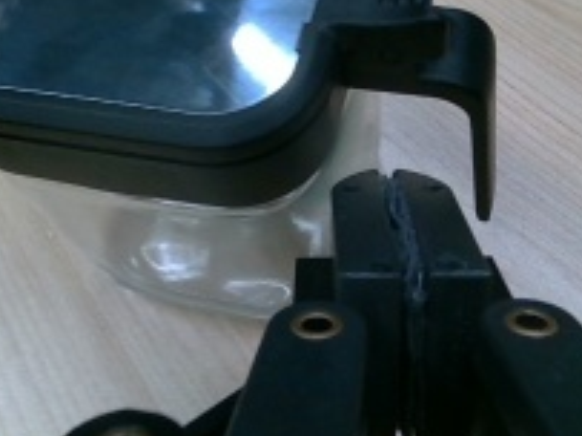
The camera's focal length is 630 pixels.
Looking through the camera, the still-fastened lid latch at pixel (417, 7) is about 4 in away.
The estimated distance from the point at (500, 190) to the still-fastened lid latch at pixel (417, 7) is 4 in.
Depth comparison of the point at (96, 104) and the point at (204, 405): the farther is the point at (204, 405).
In this image, the depth of the point at (58, 428) is roughly 6 in.
Looking at the point at (399, 210) and the point at (291, 377), what sits nearer the lens is the point at (291, 377).
Relative to the camera, the point at (259, 259) sits at a depth of 7 in.
The distance from the camera to the point at (500, 190) comes out to 7 in.
